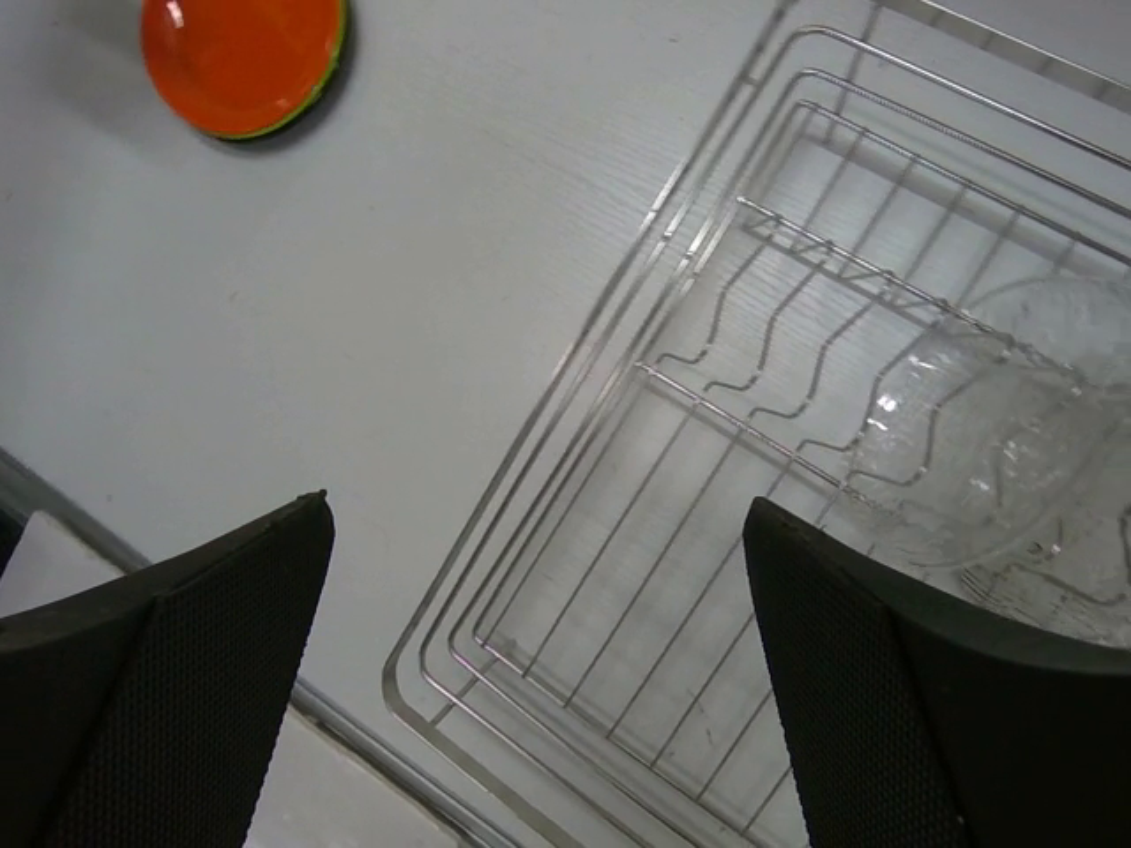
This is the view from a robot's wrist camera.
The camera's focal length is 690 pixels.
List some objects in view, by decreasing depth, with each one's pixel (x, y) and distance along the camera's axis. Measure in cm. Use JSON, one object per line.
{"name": "orange bowl", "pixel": [232, 69], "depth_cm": 48.1}
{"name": "metal dish rack", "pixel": [585, 649], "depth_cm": 43.0}
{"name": "clear glass bowl", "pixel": [974, 447], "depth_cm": 32.3}

